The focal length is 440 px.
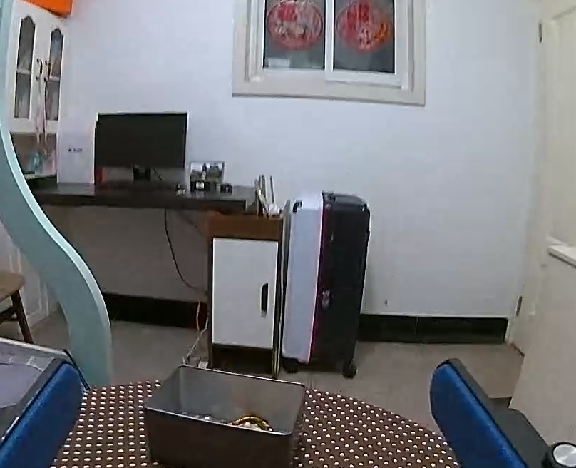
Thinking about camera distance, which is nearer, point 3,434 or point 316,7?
point 3,434

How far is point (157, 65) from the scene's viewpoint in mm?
2180

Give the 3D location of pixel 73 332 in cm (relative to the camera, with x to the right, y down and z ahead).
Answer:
(-47.3, 21.9, 87.8)

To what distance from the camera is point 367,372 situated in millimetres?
1963

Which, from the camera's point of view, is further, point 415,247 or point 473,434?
point 415,247

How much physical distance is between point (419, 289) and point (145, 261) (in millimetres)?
1533

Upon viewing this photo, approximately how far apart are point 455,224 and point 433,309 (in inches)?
19.24

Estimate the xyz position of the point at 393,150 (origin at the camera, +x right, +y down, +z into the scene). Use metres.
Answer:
(0.551, -0.435, 2.235)

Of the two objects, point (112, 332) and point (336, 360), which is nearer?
point (336, 360)

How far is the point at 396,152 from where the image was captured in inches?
88.03

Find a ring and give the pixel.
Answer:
(252, 422)

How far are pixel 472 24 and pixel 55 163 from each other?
8.042 ft

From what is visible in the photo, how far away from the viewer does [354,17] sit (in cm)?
219.5

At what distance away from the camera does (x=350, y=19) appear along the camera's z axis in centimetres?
220.0

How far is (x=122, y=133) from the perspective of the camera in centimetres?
213.5

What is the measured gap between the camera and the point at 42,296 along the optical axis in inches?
83.66

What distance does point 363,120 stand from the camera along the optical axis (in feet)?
7.269

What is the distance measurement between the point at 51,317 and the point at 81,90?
4.273 ft

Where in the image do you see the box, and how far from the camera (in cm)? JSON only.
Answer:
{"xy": [224, 446], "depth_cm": 35.4}

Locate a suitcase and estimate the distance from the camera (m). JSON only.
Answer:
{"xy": [326, 282], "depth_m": 1.816}
